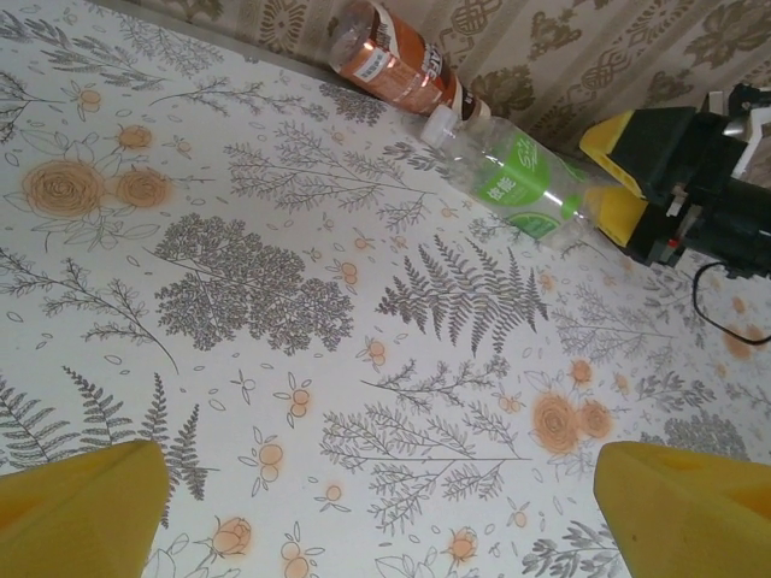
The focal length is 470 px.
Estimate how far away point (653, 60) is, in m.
0.420
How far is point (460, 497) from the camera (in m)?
0.302
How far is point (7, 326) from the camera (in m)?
0.237
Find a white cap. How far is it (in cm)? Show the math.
Position in the image: (440, 125)
Opposite edges: (431, 144), (449, 109)
Span in the image = √((449 - 431)² + (144 - 109)²) = 39 px
Real span ≈ 3.2 cm
Depth = focal length × real span / span in the image = 470 × 3.2 / 39 = 38.6 cm
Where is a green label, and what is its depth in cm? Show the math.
Position in the image: (521, 183)
Opposite edges: (503, 205), (539, 150)
Span in the image = √((539 - 503)² + (205 - 150)²) = 66 px
Real span ≈ 5.1 cm
Depth = focal length × real span / span in the image = 470 × 5.1 / 66 = 36.3 cm
